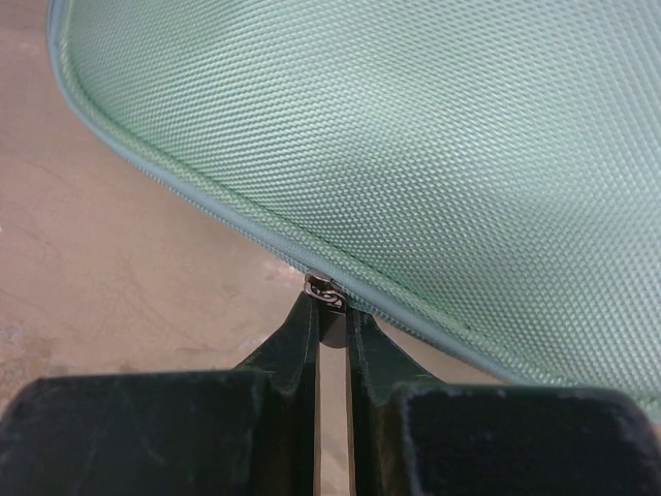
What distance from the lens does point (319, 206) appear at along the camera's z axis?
4.62 inches

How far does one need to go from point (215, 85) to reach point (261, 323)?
0.138 meters

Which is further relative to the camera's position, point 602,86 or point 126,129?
point 126,129

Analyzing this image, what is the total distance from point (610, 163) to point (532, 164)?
0.020m

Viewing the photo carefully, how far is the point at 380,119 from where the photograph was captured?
11.1 centimetres

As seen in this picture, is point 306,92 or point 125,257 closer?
point 306,92

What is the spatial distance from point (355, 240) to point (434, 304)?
0.029m

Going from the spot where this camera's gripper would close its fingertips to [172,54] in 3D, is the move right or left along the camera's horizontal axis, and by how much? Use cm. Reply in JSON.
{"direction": "left", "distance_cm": 4.9}

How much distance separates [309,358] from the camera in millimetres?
87

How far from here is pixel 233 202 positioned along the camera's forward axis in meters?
0.120

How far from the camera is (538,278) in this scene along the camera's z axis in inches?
4.26

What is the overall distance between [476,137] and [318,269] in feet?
0.186

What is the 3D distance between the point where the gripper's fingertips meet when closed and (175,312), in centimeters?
13.2

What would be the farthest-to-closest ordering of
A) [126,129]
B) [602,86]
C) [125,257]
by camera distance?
[125,257]
[126,129]
[602,86]

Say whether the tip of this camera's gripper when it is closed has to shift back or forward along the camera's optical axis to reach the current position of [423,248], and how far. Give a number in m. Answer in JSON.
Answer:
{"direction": "back", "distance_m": 0.035}

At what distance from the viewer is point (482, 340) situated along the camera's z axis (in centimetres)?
11.4

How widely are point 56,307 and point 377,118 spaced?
25.6 centimetres

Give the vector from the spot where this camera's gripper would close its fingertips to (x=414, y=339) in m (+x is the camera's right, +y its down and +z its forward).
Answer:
(0.040, 0.025, 0.056)

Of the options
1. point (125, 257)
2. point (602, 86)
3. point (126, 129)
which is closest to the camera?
point (602, 86)

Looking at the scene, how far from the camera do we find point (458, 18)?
0.109 m

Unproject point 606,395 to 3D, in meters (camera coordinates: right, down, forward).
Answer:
(0.022, 0.011, 0.033)

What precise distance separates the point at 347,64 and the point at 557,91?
0.184ft

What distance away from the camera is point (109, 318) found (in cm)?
25.2

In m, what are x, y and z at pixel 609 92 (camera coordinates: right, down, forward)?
(0.070, -0.042, 0.104)

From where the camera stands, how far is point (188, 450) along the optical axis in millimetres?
30

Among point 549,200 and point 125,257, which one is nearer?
point 549,200

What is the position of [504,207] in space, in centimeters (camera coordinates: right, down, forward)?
(4.4, -1.3, 10.7)
